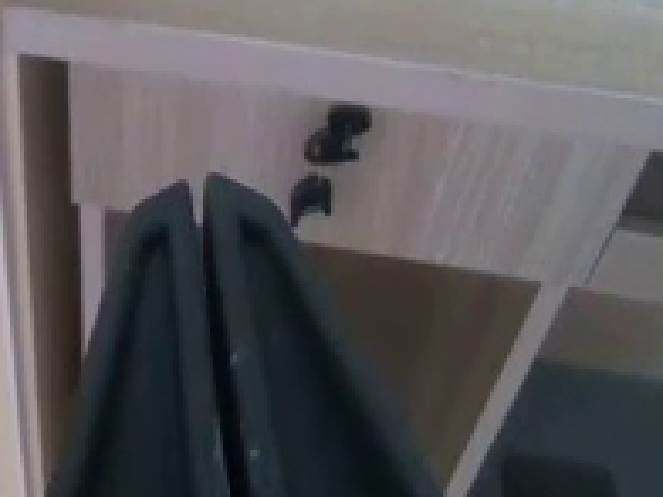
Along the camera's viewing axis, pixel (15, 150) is 60 cm out.
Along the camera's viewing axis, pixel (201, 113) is 58 cm out.
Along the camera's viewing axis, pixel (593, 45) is 58 cm out.
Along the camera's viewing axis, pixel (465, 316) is 83 cm out.
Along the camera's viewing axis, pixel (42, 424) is 79 cm out.
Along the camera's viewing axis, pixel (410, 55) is 55 cm out.
